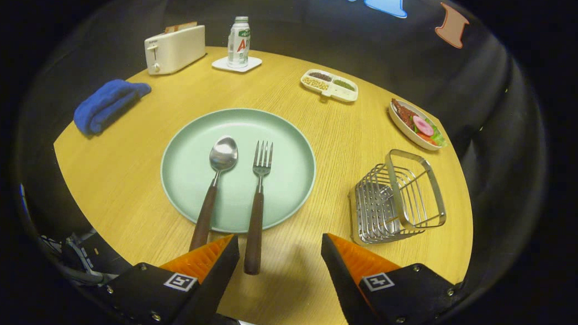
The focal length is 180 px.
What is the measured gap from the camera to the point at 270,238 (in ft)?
0.702

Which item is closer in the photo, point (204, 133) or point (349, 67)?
point (204, 133)

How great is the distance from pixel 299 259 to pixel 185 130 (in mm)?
280

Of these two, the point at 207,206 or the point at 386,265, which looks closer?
the point at 386,265

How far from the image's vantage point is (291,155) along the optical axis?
0.953 feet

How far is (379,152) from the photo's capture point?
35.5cm

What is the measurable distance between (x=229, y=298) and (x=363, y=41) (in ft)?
2.736

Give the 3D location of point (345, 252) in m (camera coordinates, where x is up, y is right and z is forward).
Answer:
(-0.075, 0.043, 0.113)

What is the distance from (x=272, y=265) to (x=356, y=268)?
0.138 meters

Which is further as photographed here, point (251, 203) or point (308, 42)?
point (308, 42)

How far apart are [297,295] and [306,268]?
0.046 m

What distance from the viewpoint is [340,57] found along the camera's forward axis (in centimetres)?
56.1

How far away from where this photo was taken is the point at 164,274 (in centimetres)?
6.3

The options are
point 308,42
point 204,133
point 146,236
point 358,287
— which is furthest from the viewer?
point 308,42

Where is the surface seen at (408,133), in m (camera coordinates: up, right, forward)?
(0.091, 0.318, 0.401)

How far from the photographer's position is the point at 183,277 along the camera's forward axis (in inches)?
2.56

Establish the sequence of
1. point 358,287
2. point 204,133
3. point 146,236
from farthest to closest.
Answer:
point 204,133 → point 146,236 → point 358,287

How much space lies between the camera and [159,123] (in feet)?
0.956

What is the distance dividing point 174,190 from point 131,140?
0.191m

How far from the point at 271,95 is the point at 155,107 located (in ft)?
0.911

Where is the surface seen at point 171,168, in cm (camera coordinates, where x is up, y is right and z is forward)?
(-0.8, -17.4, 23.0)

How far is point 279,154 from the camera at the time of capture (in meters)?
0.288

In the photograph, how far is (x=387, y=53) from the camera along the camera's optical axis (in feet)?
1.553
